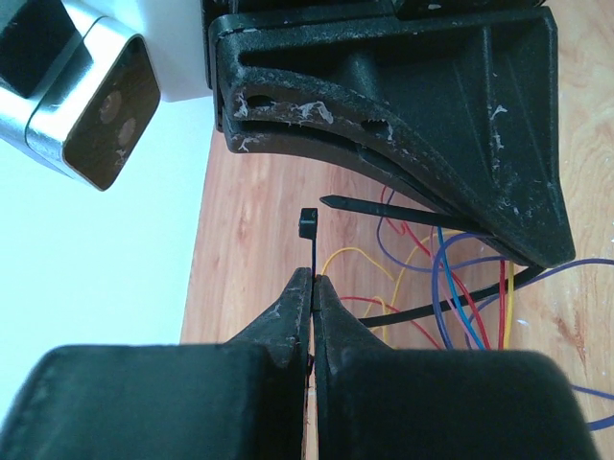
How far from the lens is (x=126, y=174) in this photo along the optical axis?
578 millimetres

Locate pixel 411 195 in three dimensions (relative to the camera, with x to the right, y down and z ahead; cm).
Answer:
(3.4, -1.3, 13.0)

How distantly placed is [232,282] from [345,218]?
199mm

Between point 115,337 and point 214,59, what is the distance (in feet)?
1.719

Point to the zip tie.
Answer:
[307,225]

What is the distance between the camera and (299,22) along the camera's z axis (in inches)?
3.59

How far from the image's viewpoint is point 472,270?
236mm

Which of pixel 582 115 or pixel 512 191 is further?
pixel 582 115

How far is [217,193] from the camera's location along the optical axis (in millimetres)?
580

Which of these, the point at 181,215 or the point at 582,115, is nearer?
the point at 582,115

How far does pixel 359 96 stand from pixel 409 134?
0.018 m

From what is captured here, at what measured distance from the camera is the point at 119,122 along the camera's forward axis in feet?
0.363

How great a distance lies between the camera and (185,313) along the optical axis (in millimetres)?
554

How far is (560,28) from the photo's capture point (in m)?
0.231

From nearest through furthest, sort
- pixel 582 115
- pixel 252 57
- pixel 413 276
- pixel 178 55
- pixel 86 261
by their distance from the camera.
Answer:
1. pixel 252 57
2. pixel 178 55
3. pixel 582 115
4. pixel 413 276
5. pixel 86 261

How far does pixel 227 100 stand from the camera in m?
0.097

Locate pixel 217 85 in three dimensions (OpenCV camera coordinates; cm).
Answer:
(-2.8, -4.3, 10.9)
